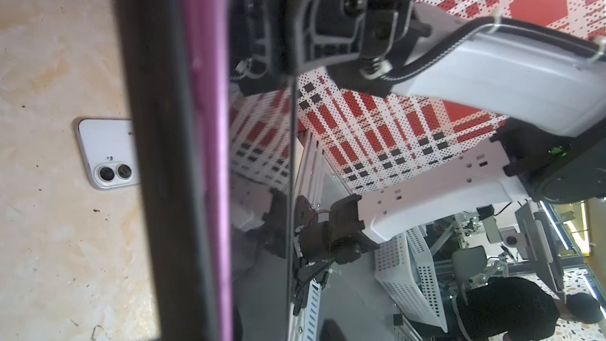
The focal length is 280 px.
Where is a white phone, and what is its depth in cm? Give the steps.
Location: (105, 137)
Edges: (103, 119), (113, 188)
Size in pixels = sqrt((113 - 103)^2 + (188 - 119)^2) = 70 px
Real size ≈ 7.2 cm
Distance = focal length * real size / size in pixels = 280 * 7.2 / 70 = 28.8 cm
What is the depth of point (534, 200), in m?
0.300
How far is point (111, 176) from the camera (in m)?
0.291
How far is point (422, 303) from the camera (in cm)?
74.5
